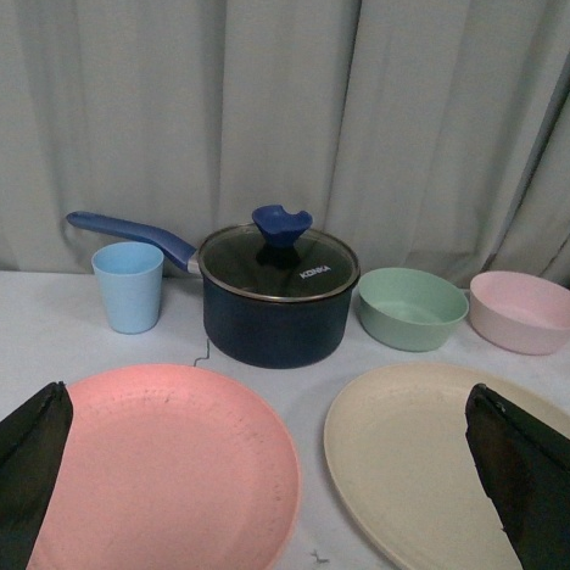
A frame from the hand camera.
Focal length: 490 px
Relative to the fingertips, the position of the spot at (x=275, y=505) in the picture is lower.
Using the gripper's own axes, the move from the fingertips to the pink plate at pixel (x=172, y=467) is 0.042 metres left, 0.254 metres down and 0.188 metres forward.
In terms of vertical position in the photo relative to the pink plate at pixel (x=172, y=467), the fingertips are further up.
